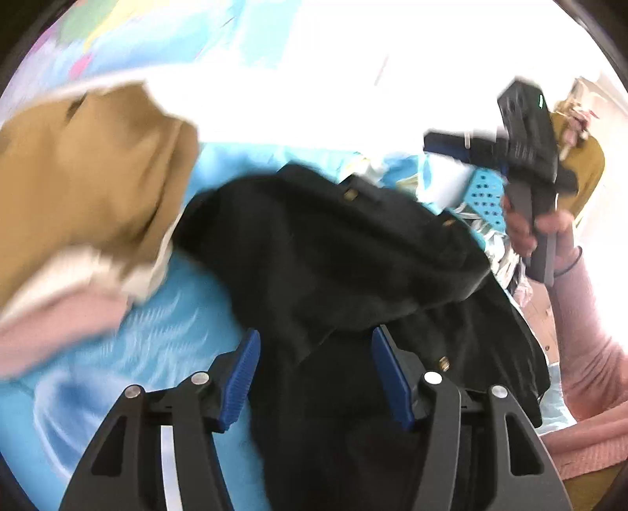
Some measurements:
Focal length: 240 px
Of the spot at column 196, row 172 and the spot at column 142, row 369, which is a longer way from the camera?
spot at column 196, row 172
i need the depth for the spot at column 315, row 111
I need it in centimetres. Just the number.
34.8
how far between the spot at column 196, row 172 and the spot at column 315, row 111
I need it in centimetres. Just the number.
21.8
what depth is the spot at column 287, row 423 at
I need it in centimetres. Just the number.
13.3
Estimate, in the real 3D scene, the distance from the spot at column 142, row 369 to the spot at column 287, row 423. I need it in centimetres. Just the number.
10.7
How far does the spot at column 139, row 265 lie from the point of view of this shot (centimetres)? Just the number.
13.6
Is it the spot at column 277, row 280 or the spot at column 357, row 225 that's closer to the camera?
spot at column 277, row 280
